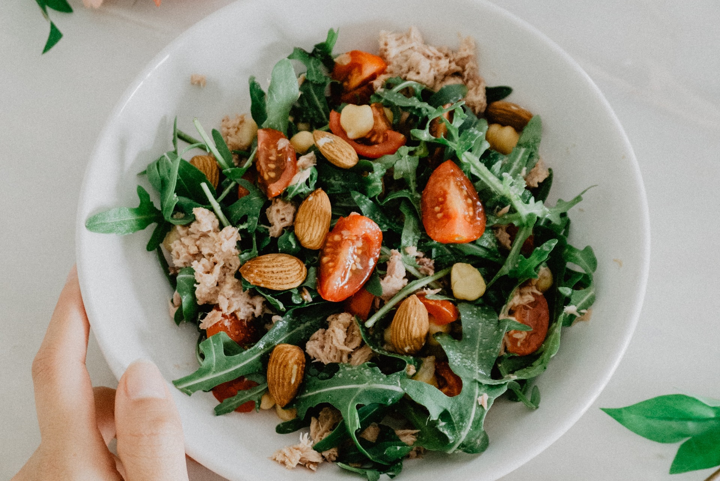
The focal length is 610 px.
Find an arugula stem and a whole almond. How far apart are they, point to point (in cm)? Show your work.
Arugula stem: pixel (405, 294), depth ≈ 20.7 cm
Whole almond: pixel (275, 271), depth ≈ 20.4 cm
Offset in the image plane ≈ 4.4 cm
Depth offset = 20.7 − 20.4 = 0.3 cm
Straight-line distance = √(offset in the image plane² + depth offset²) = √(4.4² + 0.3²) = 4.4 cm
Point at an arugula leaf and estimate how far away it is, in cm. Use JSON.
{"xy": [252, 356], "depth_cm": 20.6}
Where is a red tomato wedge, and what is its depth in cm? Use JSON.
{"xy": [348, 257], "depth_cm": 20.3}
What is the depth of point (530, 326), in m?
0.21
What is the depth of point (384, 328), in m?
0.21
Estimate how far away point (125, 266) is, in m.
0.21
